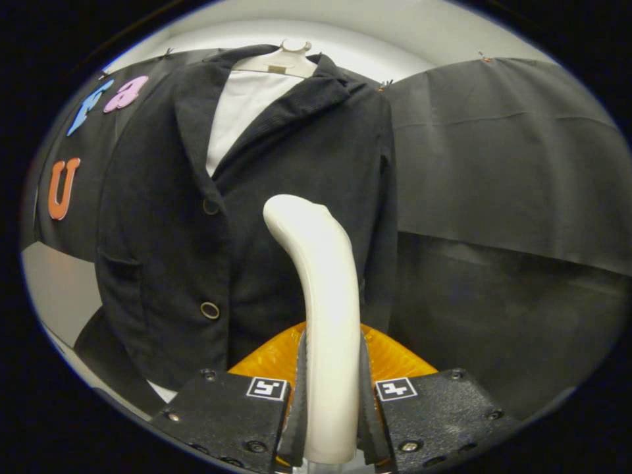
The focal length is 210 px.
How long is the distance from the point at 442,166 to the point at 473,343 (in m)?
0.448

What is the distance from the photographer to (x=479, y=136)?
30.5 centimetres

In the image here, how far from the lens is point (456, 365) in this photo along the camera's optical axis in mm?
283

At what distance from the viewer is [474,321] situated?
28.7 centimetres

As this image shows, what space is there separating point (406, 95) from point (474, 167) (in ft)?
1.450

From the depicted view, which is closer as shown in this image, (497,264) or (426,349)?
(497,264)

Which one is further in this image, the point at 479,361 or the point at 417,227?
the point at 417,227

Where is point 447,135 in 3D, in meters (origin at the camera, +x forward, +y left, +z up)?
(0.384, -0.311, 0.290)

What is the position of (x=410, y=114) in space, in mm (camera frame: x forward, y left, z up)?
(498, -277, 439)

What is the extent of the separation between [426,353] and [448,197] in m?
0.407

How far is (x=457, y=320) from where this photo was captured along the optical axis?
1.051ft

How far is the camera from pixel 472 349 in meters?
0.268

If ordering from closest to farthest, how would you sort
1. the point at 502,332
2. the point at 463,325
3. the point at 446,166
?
the point at 502,332
the point at 463,325
the point at 446,166

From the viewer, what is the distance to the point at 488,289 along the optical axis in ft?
0.907

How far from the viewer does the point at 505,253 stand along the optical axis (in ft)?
0.848

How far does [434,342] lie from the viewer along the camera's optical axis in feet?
1.156

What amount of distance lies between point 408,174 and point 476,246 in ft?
0.921

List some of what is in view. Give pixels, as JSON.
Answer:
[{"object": "white wall", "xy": [371, 29]}, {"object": "grey panel", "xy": [58, 289]}, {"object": "white shirt", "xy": [239, 108]}, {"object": "garment steamer", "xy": [322, 296]}, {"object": "dark jacket", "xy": [284, 158]}, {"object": "pale hanger", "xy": [279, 60]}]
